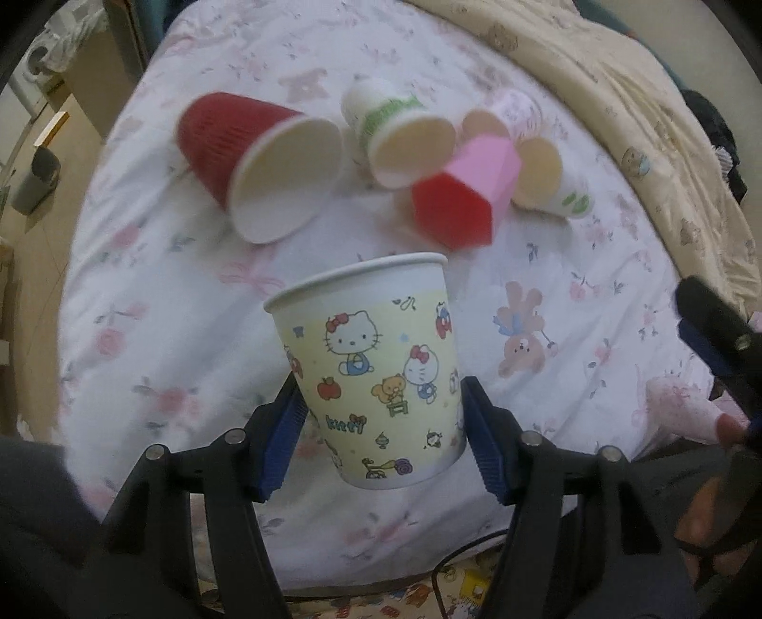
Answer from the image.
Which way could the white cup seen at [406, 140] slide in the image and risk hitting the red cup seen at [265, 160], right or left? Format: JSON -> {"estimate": "left"}
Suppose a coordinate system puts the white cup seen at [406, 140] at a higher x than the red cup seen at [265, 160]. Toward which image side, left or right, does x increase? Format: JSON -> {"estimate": "right"}
